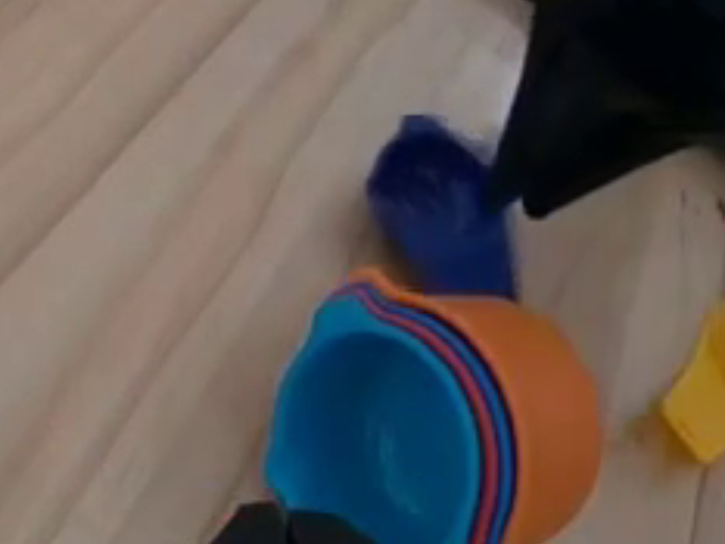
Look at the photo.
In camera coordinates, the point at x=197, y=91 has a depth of 0.398 meters.
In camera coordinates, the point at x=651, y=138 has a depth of 0.362 meters.
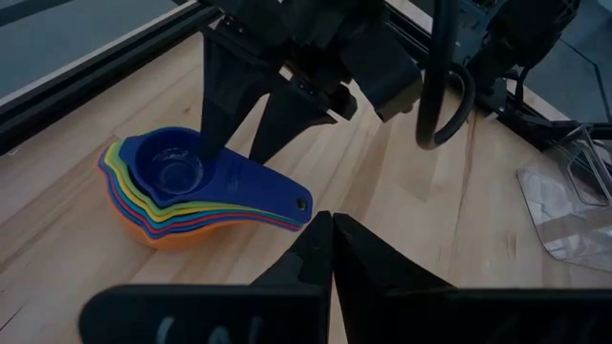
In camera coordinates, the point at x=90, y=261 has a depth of 0.217 meters.
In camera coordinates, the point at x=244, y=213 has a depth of 0.210 meters.
